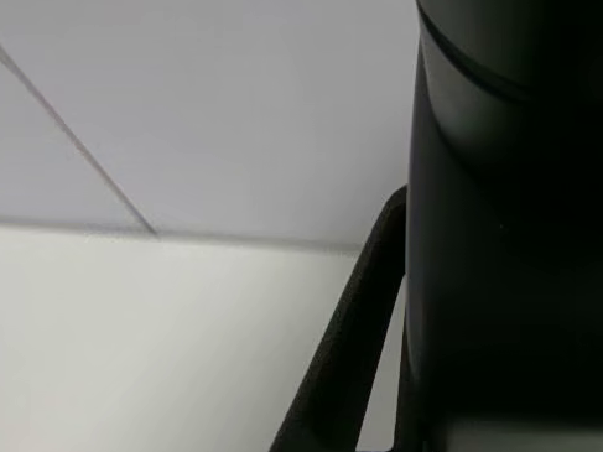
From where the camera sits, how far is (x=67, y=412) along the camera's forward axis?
1.231 ft

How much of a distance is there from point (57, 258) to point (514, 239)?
15.09 inches

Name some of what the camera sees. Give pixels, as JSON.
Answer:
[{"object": "black bottle", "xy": [597, 146]}]

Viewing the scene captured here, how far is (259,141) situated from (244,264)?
0.331ft

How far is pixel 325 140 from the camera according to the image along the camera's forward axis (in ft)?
0.984

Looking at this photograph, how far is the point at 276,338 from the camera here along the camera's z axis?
0.367 m

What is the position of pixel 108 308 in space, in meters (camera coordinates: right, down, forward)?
(-0.087, 0.039, 0.408)

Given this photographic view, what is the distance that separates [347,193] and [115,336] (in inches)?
5.42

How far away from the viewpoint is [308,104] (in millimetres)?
283

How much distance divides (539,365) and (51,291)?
1.231ft

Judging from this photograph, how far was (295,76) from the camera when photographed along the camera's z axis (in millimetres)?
271

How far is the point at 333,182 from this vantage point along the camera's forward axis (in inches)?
12.68

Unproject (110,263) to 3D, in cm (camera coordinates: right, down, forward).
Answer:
(-8.9, 1.8, 42.5)

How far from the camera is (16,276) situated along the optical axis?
43.6cm

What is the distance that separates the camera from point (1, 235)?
45.6cm
